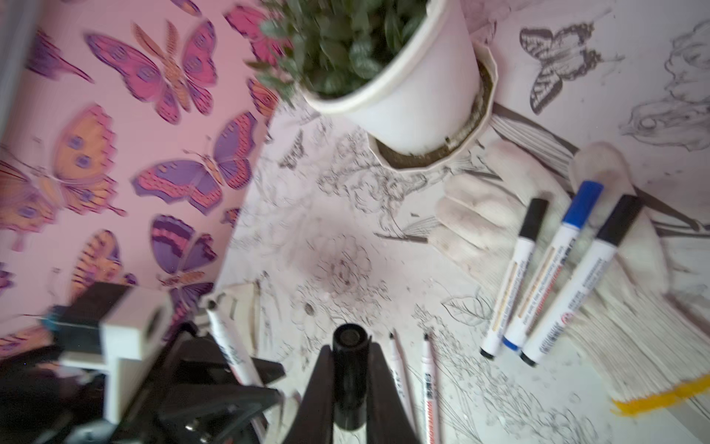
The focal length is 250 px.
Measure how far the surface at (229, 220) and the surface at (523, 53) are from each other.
About 0.674 meters.

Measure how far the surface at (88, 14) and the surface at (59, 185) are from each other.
About 0.279 meters.

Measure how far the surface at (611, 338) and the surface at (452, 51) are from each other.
About 0.235 meters.

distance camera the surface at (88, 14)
About 0.415 meters.

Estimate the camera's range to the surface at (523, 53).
About 0.262 meters.

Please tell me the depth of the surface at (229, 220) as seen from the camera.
About 0.676 meters.

